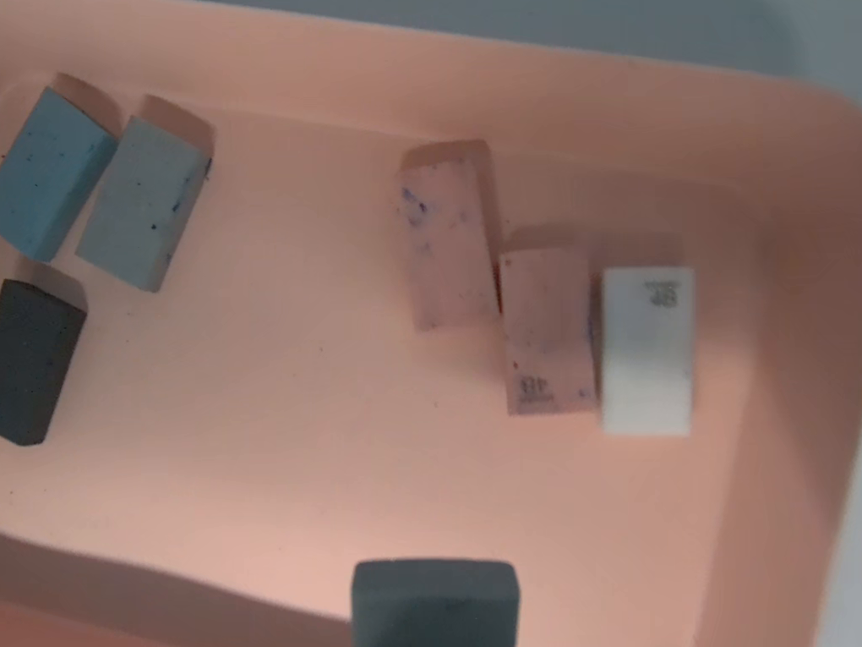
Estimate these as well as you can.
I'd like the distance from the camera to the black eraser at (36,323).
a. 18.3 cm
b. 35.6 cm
a
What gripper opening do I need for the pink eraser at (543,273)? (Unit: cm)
2.5 cm
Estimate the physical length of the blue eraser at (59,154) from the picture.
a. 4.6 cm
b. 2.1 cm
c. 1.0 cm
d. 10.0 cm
a
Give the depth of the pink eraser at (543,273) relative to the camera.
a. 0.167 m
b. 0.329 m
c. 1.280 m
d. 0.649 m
a
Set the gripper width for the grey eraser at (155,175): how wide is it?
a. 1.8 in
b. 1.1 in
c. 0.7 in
b
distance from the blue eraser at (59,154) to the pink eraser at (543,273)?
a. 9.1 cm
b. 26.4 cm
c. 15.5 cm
c
